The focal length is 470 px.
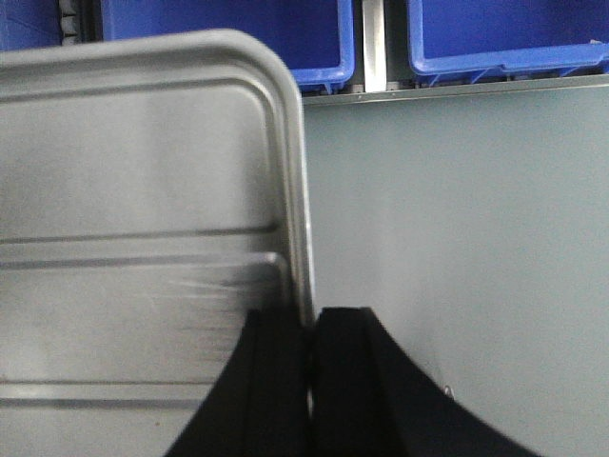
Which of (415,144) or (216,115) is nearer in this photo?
(216,115)

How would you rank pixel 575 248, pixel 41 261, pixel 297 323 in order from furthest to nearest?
pixel 575 248 > pixel 41 261 > pixel 297 323

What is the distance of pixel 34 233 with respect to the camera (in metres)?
0.131

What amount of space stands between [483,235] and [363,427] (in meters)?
0.912

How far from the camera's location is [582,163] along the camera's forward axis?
899 millimetres

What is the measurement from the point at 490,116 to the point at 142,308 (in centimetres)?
88.9

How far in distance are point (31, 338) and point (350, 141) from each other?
2.690 feet

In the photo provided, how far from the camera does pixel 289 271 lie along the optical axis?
4.99 inches

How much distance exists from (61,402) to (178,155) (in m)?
0.086

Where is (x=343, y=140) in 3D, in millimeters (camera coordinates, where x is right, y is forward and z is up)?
(77, 921, 143)

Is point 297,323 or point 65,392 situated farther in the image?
point 65,392

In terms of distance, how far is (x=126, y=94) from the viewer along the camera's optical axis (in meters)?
0.123

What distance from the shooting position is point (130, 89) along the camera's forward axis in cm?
12.2

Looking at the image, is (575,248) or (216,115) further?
(575,248)

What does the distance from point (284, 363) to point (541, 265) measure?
3.111 ft

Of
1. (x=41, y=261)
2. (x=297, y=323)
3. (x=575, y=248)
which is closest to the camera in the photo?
(x=297, y=323)

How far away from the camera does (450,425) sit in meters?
0.067

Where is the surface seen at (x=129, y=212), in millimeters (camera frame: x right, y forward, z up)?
(-48, 128, 0)

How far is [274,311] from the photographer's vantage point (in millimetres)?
111

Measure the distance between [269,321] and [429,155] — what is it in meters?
0.865

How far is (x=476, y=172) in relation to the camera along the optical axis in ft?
3.005

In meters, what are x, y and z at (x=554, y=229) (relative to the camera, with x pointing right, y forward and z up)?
(0.479, 0.908, -0.033)

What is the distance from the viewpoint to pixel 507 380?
36.30 inches
